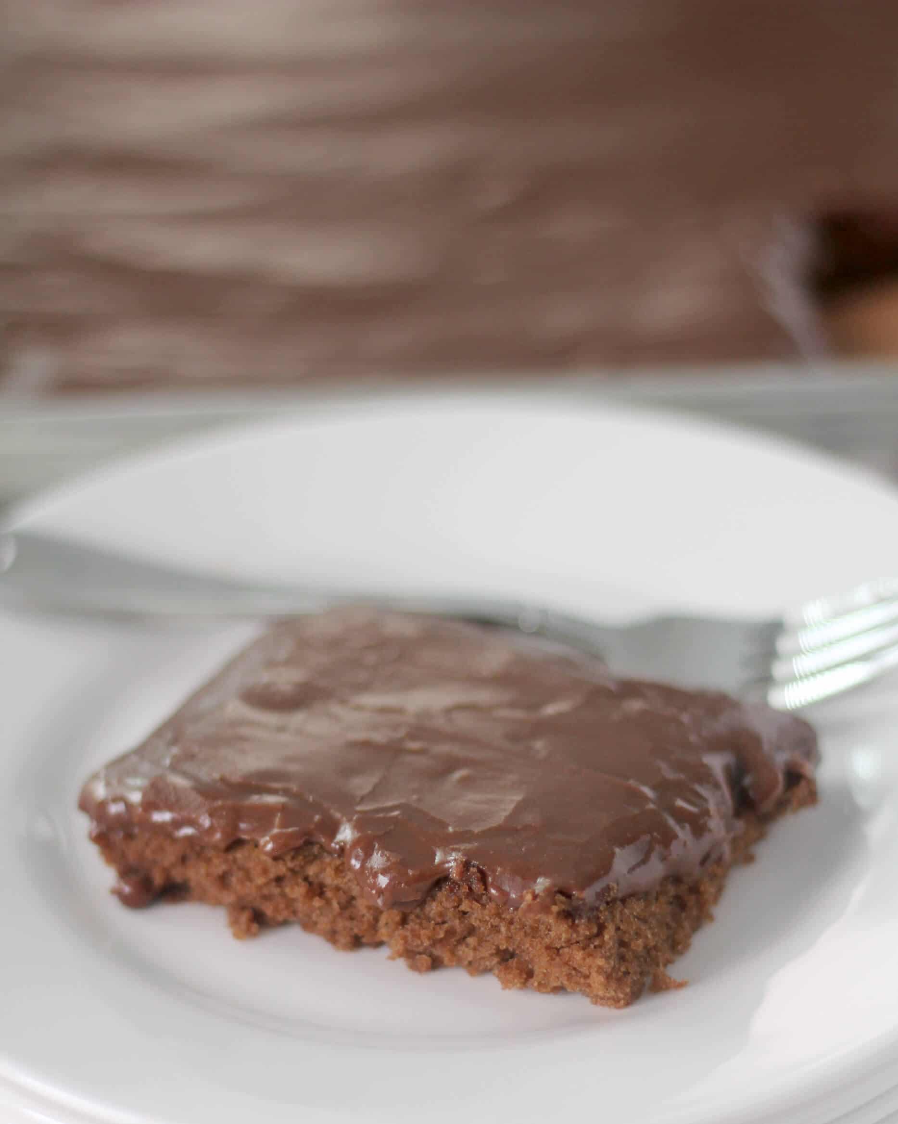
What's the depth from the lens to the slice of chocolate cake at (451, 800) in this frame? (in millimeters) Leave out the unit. 252
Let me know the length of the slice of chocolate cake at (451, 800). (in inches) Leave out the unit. 3.7
